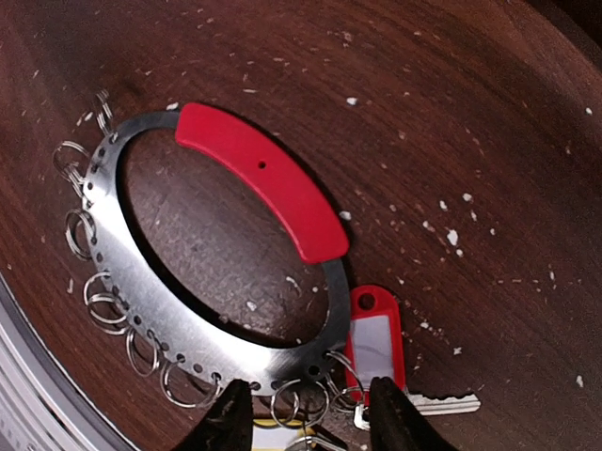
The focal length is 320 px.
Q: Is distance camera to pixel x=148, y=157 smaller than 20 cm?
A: Yes
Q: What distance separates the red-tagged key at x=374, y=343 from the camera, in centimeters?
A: 10.8 cm
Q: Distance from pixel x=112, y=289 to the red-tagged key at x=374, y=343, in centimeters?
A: 11.3 cm
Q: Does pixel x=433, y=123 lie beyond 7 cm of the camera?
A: Yes
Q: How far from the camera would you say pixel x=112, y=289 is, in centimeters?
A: 12.2 cm
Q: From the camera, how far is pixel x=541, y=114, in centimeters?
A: 10.0 cm
